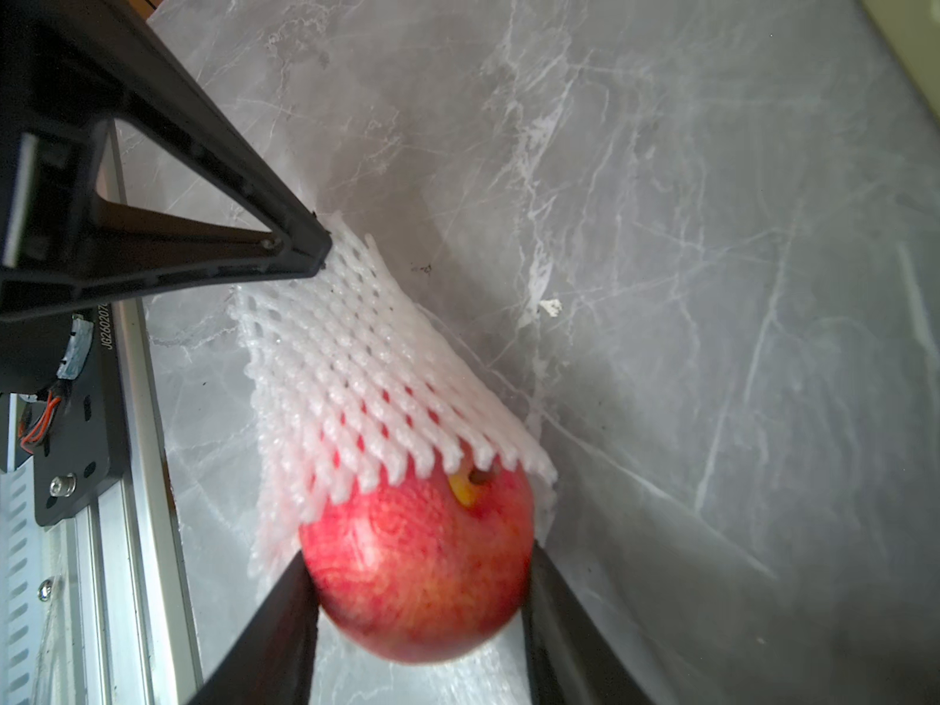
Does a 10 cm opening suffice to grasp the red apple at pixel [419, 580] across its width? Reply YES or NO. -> YES
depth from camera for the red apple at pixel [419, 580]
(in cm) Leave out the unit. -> 8.0
